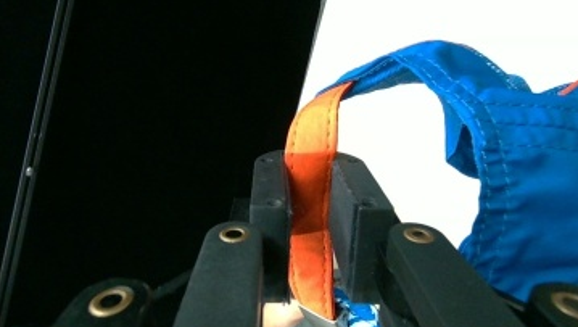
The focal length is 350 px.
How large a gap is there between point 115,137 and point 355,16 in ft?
2.700

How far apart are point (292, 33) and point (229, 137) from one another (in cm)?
47.5

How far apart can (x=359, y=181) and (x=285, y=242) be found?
0.083 ft

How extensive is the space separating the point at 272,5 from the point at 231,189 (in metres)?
0.700

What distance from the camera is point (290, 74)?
137.7 cm

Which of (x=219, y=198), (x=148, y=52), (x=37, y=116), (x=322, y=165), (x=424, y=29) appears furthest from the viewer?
(x=219, y=198)

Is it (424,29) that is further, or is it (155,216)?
(155,216)

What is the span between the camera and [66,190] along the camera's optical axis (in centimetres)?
101.1

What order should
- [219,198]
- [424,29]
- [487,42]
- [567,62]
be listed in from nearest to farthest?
[567,62] < [487,42] < [424,29] < [219,198]

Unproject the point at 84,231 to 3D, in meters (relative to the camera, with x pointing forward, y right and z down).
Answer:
(1.062, -0.635, 0.210)

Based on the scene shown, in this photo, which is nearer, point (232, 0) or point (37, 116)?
point (37, 116)

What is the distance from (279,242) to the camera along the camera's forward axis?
0.081 m

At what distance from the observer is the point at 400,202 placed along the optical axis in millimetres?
458

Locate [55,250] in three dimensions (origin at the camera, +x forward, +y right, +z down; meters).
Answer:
(1.024, -0.702, 0.262)

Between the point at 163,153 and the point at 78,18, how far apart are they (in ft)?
1.514

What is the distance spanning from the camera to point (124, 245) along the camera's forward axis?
1144 mm

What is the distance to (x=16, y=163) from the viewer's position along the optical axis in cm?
92.4

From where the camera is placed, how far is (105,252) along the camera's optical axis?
1112 millimetres

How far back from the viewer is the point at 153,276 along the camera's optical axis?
4.021 feet

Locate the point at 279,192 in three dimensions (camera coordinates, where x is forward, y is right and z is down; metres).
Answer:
(0.086, -0.002, 0.007)

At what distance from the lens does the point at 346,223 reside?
0.283 ft

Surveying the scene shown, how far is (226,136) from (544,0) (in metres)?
1.038
